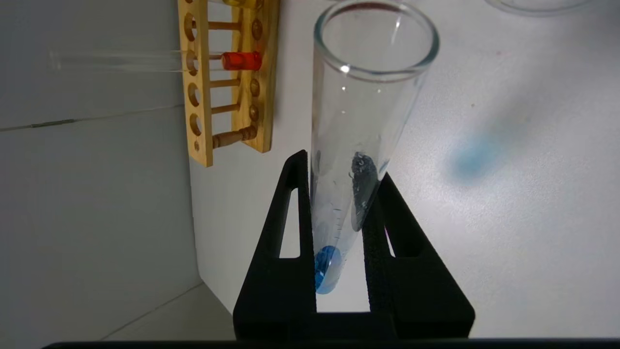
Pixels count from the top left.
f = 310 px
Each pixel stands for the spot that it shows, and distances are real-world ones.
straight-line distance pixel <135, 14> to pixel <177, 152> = 0.22 meters
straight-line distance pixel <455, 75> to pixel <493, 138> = 0.05 meters
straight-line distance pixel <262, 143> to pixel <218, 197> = 0.20 meters
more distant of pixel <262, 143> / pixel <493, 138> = pixel <262, 143>
